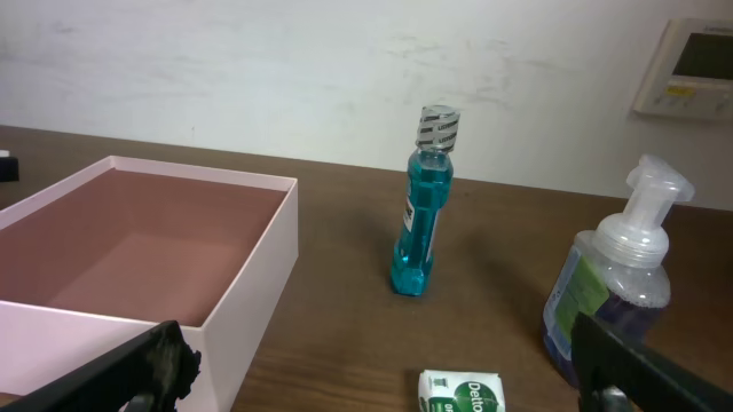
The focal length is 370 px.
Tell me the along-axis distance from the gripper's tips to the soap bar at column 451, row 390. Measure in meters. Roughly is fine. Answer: 0.10 m
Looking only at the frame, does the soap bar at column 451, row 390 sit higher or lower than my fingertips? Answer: lower
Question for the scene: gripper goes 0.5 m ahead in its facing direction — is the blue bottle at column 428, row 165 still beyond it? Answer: no
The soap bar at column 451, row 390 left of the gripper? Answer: no
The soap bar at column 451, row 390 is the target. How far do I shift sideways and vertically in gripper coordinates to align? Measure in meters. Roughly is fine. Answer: right 0.06 m, down 0.14 m
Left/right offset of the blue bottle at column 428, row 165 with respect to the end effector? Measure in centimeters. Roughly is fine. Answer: right 5 cm
